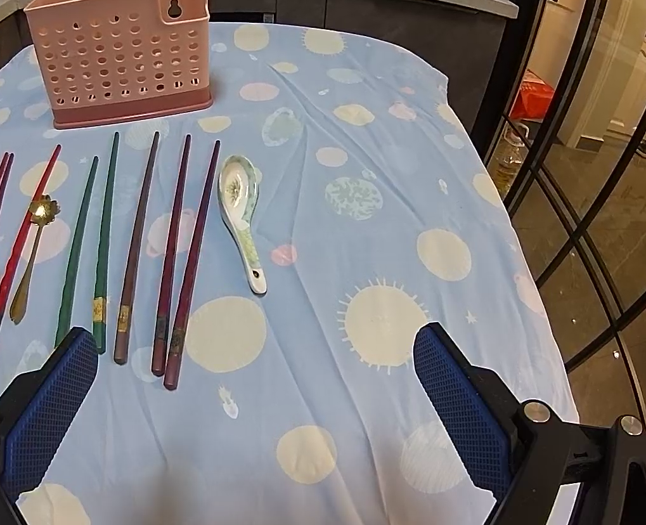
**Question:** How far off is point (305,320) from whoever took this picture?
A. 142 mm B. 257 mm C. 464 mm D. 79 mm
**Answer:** B. 257 mm

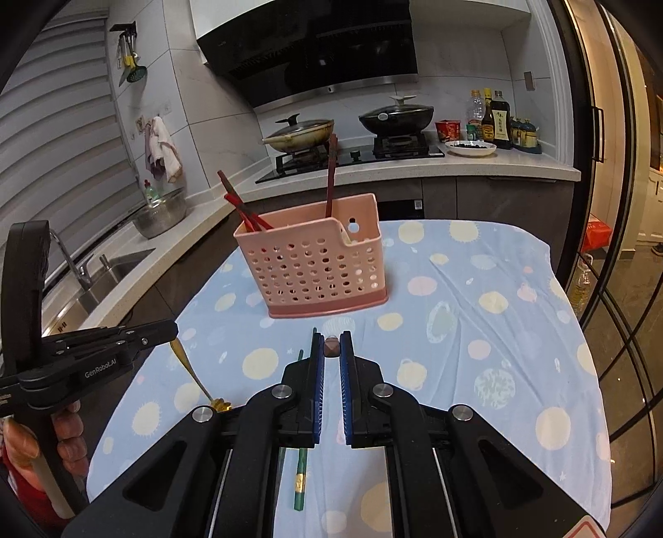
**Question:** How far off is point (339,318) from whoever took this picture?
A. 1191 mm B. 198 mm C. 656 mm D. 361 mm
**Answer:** D. 361 mm

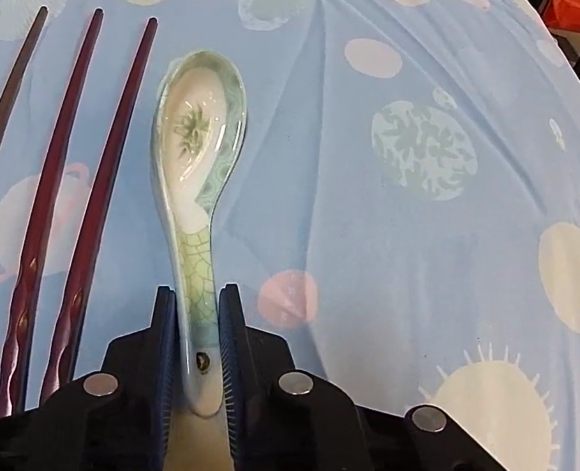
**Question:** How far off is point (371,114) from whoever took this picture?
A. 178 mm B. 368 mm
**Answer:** A. 178 mm

